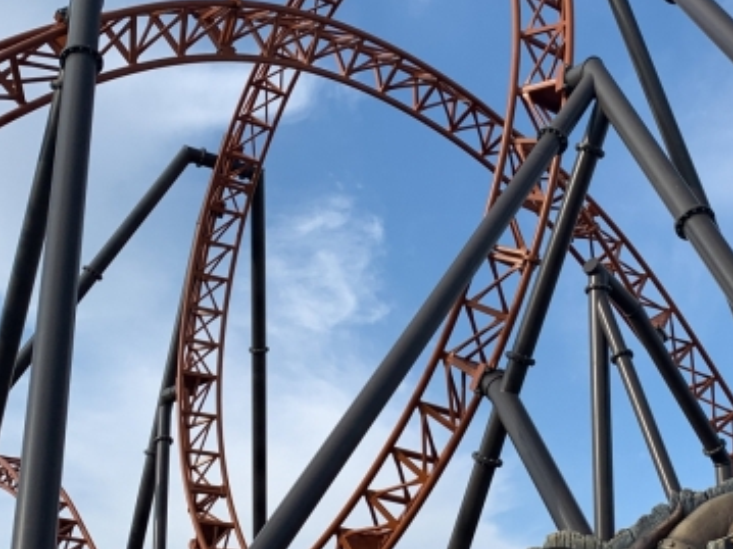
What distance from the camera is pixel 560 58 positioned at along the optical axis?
11.4 metres

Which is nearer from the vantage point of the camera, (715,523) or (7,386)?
(715,523)

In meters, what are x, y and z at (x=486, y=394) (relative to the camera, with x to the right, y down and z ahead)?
(0.97, 0.96, 9.59)

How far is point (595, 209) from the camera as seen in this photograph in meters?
14.5

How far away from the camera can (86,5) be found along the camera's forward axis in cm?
751

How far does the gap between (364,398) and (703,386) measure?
8.79 meters

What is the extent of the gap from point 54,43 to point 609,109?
4.32m

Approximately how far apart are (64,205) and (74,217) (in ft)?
0.33

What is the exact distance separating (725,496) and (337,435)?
145 inches

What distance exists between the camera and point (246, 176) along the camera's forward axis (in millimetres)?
14956

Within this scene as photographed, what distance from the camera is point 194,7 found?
37.9 ft

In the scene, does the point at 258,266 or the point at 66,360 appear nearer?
the point at 66,360

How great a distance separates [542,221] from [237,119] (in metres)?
5.47

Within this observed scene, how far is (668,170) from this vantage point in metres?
7.45

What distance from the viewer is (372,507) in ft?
34.7

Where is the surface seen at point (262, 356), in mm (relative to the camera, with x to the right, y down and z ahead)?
(-1151, 923, 13900)

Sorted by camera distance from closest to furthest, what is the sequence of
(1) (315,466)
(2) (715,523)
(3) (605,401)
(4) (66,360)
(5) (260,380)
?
(2) (715,523)
(4) (66,360)
(1) (315,466)
(3) (605,401)
(5) (260,380)

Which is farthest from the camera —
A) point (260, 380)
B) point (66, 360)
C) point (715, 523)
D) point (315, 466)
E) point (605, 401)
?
point (260, 380)

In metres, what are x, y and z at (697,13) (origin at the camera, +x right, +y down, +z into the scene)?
(2.06, -1.63, 7.29)

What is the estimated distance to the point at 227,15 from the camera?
11.9 meters

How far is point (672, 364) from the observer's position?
35.1ft

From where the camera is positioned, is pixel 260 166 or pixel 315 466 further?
pixel 260 166

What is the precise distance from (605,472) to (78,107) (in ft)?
17.9
